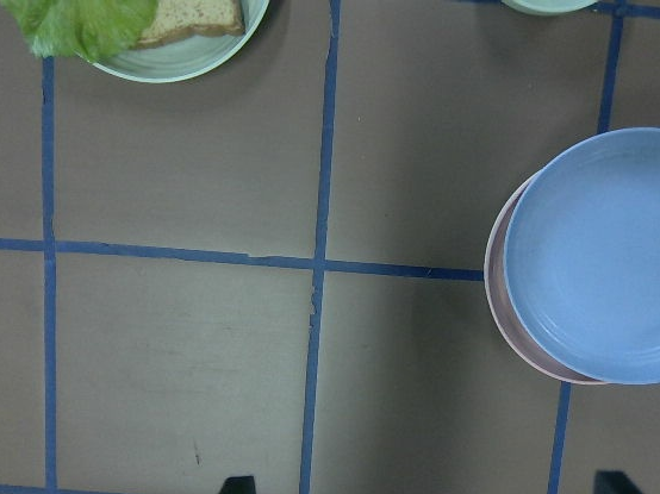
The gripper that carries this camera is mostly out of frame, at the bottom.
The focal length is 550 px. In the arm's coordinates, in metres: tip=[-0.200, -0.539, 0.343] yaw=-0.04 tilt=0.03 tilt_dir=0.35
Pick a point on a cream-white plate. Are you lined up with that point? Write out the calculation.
Cream-white plate: at (193, 56)
Spot straight below the gripper: (383, 311)
Gap right in the picture ~ -0.156 m
Gap up in the picture ~ 0.225 m
Picture right, in the arm's axes = (cos(yaw), sin(yaw)) = (cos(-0.04), sin(-0.04)) = (0.999, -0.040)
Picture up, in the arm's axes = (-sin(yaw), cos(yaw)) = (0.040, 0.999)
Move = gap right * picture right + gap up * picture up = -0.156 * (0.999, -0.040) + 0.225 * (0.040, 0.999) = (-0.147, 0.231) m
Target = tip + move = (-0.200, -0.539) + (-0.147, 0.231) = (-0.347, -0.308) m
Distance to move = sqrt((-0.147)**2 + 0.231**2) = 0.274 m
Lined up (within 0.02 m)? 0.274 >= 0.02, so no
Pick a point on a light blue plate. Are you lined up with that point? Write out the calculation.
Light blue plate: at (630, 241)
Spot straight below the gripper: (383, 311)
Gap right in the picture ~ 0.208 m
Gap up in the picture ~ 0.061 m
Picture right, in the arm's axes = (cos(yaw), sin(yaw)) = (cos(-0.04), sin(-0.04)) = (0.999, -0.040)
Picture up, in the arm's axes = (-sin(yaw), cos(yaw)) = (0.040, 0.999)
Move = gap right * picture right + gap up * picture up = 0.208 * (0.999, -0.040) + 0.061 * (0.040, 0.999) = (0.210, 0.053) m
Target = tip + move = (-0.200, -0.539) + (0.210, 0.053) = (0.010, -0.486) m
Distance to move = sqrt(0.210**2 + 0.053**2) = 0.217 m
Lined up (within 0.02 m)? 0.217 >= 0.02, so no
